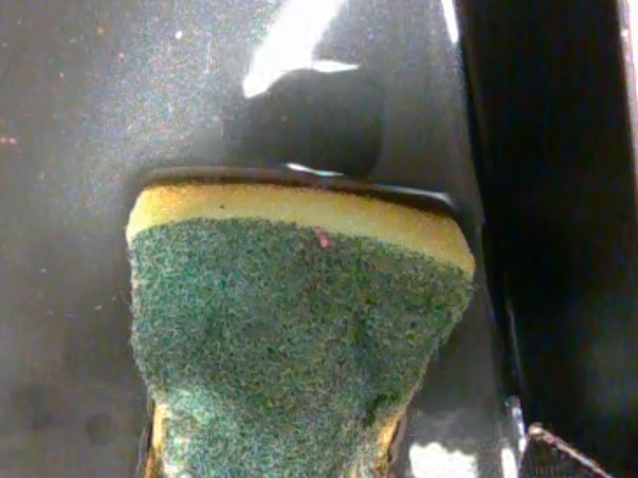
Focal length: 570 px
**Question:** Going by the picture from the wrist, should the gripper shift up or shift down to point at the sponge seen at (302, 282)?
**Answer:** Up.

**Question:** how far in front of the tool tip is the sponge, along the approach
Measure in inches.
**Answer:** ~0.3 inches.

**Question:** How far sideways must you move the gripper to be aligned with the sponge? Measure in inches.
**Answer:** 0.4 inches right.

